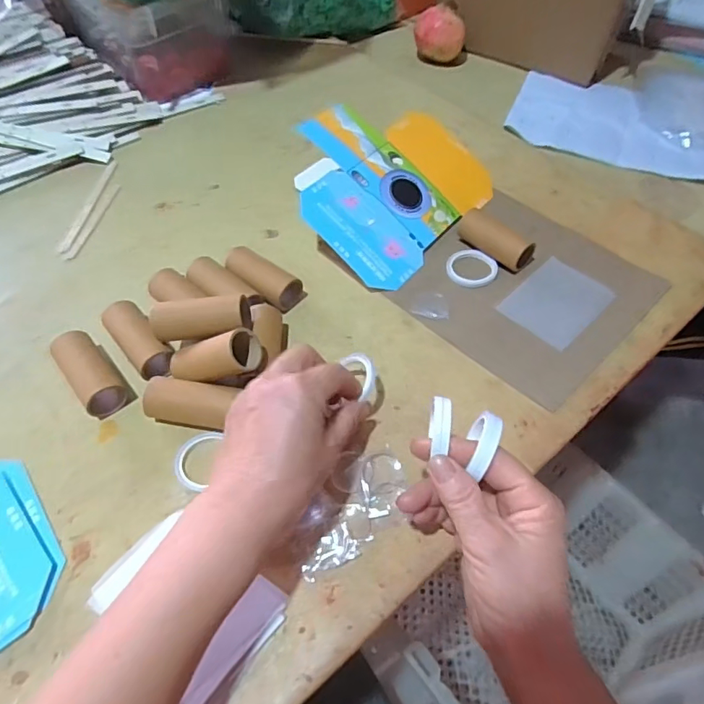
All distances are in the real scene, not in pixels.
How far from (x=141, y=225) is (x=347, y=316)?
0.26 m

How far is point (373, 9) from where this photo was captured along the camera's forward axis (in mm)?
810

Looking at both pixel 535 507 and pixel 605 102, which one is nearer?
pixel 535 507

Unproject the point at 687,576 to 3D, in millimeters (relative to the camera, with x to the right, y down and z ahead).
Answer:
(499, 334, 758)

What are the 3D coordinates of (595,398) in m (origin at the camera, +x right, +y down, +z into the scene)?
(0.196, 0.037, 0.409)

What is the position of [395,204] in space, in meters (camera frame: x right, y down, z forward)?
(0.044, -0.148, 0.514)

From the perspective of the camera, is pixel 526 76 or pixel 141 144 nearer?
pixel 141 144

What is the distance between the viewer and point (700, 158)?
2.087 feet

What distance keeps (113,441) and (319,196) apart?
0.927 feet

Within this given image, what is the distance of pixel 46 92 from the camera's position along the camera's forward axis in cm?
64.1

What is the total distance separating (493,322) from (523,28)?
564 mm

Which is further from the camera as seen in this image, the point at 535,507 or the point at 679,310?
the point at 679,310

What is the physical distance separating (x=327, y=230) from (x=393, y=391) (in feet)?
0.55

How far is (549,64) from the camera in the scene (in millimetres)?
765

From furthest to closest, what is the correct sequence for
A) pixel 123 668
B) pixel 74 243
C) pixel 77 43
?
1. pixel 77 43
2. pixel 74 243
3. pixel 123 668

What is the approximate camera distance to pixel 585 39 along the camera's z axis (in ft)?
2.36

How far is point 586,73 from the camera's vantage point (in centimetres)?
74.1

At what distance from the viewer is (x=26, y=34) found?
688mm

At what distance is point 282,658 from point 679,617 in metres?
0.73

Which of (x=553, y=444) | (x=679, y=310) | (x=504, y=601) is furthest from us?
(x=679, y=310)

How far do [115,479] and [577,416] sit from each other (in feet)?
1.16

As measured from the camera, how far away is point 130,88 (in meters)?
0.68

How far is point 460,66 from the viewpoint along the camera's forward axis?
79.3cm
